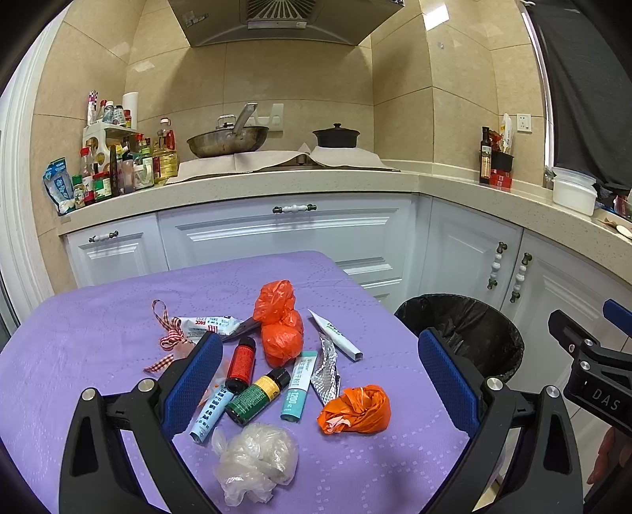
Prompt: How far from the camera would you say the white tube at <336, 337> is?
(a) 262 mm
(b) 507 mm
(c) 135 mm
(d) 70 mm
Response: (a)

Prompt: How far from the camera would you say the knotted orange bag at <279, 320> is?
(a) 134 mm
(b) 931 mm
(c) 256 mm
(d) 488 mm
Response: (c)

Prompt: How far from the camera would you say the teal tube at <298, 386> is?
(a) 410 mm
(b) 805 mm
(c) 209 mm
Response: (c)

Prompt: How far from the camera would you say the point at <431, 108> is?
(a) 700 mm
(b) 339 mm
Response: (a)

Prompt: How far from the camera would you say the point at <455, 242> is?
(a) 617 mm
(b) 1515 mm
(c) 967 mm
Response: (a)

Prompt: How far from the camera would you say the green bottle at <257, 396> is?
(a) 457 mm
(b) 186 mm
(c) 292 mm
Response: (b)

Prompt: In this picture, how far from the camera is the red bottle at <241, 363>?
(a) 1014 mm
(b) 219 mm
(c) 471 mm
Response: (b)

